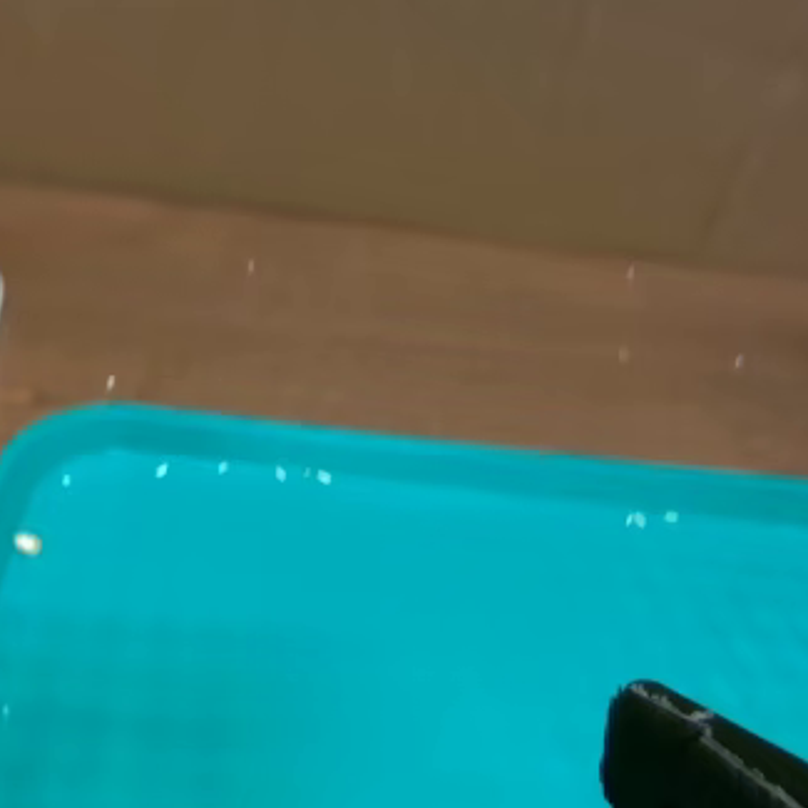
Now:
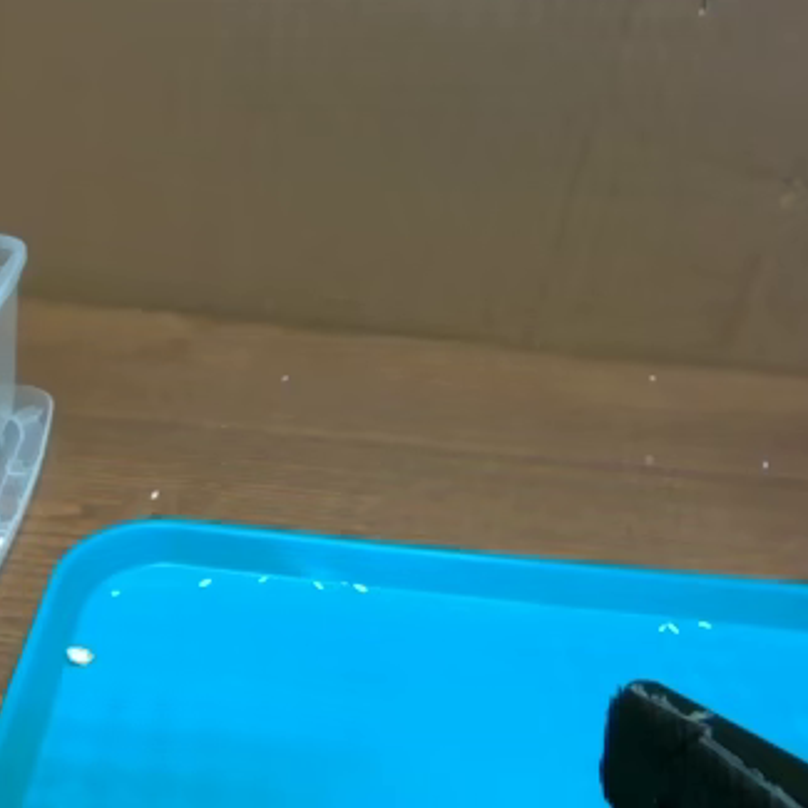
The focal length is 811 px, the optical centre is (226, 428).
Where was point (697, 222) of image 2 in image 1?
[688, 108]
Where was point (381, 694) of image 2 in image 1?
[342, 585]
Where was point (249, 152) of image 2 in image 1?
[218, 19]
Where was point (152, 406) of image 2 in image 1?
[111, 292]
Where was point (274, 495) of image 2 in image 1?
[237, 385]
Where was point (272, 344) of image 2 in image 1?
[239, 231]
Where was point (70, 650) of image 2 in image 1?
[19, 539]
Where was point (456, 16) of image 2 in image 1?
out of view
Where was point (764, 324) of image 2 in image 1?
[747, 220]
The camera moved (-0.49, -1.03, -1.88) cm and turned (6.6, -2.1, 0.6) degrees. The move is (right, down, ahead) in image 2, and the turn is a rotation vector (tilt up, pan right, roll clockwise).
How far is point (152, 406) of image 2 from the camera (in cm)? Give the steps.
Same point in image 1: (111, 292)
Lens distortion: small
Without the rotation = (111, 292) rotated by (-6.6, 2.1, -0.6) degrees = (142, 388)
Parallax in y = 388 - 406 = -18 px
Pixels from centre = 388 - 428 = -40 px
Depth = (focal length * move down - pixels from centre * move ahead) / parallax = (811 * (-1.03) - (-40) * (-1.88)) / (-18) = (-835.33 - 75.2) / (-18) = -910.53 / (-18) = 50.6 cm
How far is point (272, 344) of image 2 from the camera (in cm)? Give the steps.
Same point in image 1: (239, 231)
Lens distortion: small
Without the rotation = (239, 231) rotated by (-6.6, 2.1, -0.6) degrees = (267, 327)
Parallax in y = 327 - 344 = -17 px
Pixels from centre = 327 - 428 = -101 px
Depth = (focal length * move down - pixels from centre * move ahead) / parallax = (811 * (-1.03) - (-101) * (-1.88)) / (-17) = (-835.33 - 189.88) / (-17) = -1025.21 / (-17) = 60.3 cm
